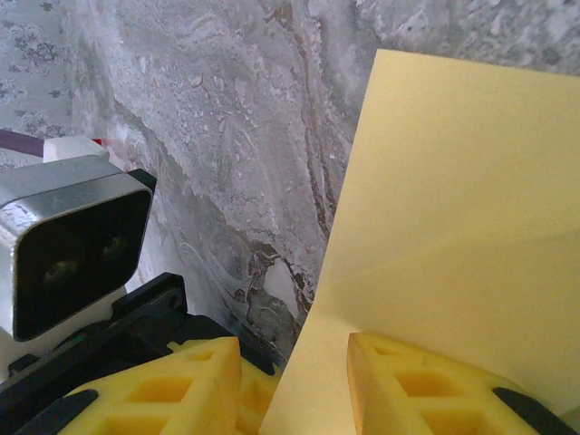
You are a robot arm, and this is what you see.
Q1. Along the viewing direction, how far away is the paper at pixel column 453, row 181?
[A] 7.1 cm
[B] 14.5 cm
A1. A

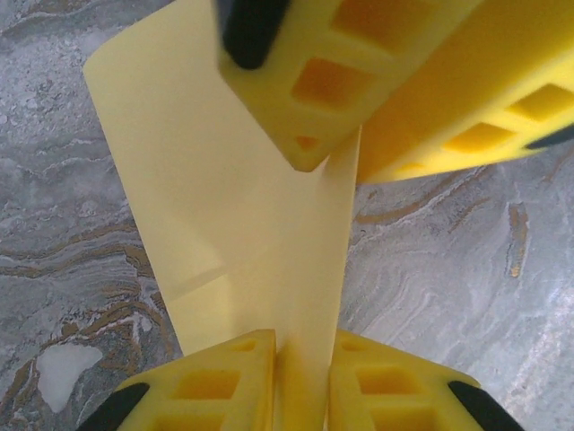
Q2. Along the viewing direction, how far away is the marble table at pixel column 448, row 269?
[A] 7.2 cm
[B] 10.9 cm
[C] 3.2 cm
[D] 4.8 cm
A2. B

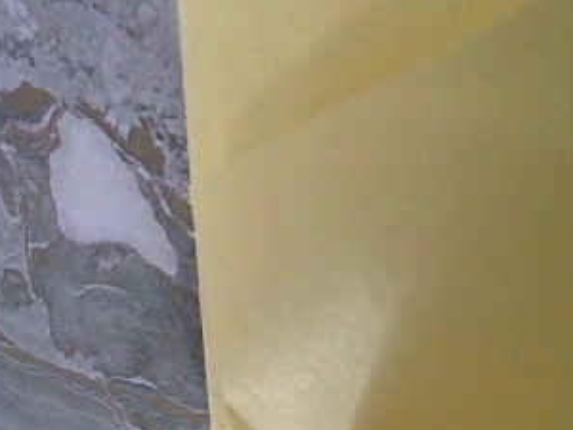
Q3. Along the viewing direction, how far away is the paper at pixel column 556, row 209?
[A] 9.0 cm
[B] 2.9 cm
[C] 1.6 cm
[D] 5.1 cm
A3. D

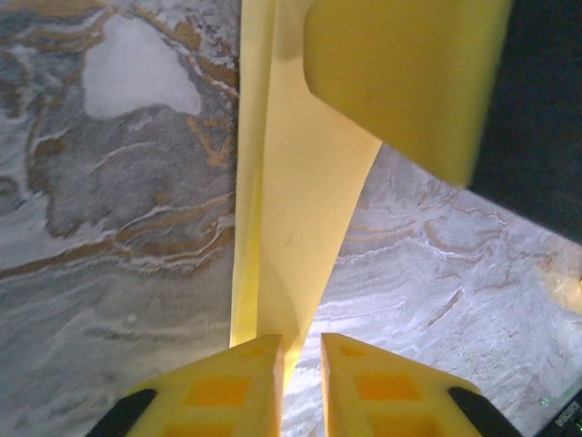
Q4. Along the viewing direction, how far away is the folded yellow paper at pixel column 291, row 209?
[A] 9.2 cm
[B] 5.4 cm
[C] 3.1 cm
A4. A

